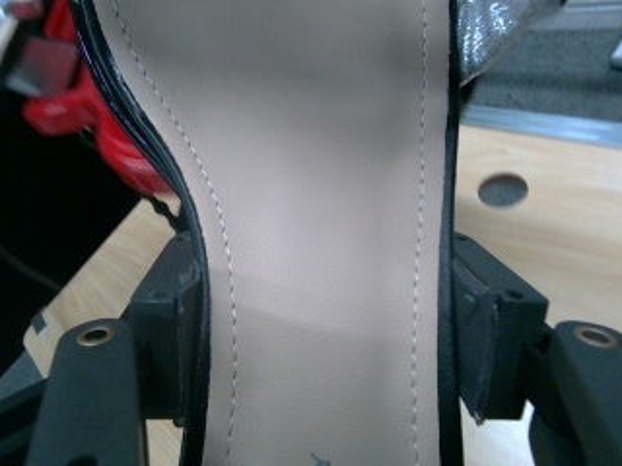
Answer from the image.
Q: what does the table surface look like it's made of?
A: light wood or wood-look laminate
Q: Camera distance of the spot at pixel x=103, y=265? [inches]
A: 27.3
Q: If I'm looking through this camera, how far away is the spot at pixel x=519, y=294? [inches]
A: 2.9
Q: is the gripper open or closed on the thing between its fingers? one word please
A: closed
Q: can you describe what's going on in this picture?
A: a beige, stitched piece with dark edges that looks like a shoe sole fills the middle of the view, with black gripper fingers on both sides of it. behind it there's a pale wooden surface with a round dark hole, a blurry red object at the upper left and something grey with a metallic edge at the upper right.
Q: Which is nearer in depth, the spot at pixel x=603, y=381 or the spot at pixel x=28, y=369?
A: spot at pixel x=603, y=381
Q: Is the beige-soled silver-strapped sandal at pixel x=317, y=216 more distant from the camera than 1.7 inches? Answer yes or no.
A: yes
